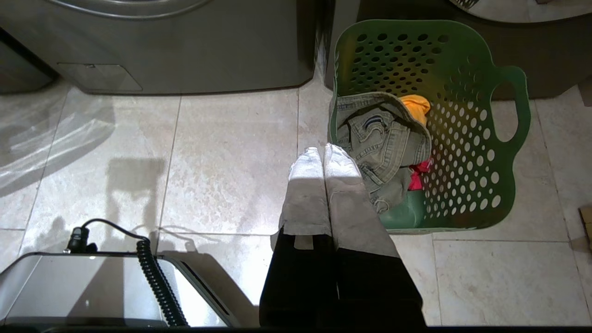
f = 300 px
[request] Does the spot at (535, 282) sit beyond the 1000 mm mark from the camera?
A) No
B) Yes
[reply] A)
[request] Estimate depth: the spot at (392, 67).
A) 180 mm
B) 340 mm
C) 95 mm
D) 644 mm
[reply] D)
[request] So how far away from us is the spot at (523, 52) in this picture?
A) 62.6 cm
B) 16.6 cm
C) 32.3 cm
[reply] A)
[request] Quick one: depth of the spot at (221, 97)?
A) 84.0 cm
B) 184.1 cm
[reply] A)
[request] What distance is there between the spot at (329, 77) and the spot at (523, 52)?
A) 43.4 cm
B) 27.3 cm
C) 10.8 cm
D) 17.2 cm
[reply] A)
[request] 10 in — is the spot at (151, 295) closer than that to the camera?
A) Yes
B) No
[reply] B)
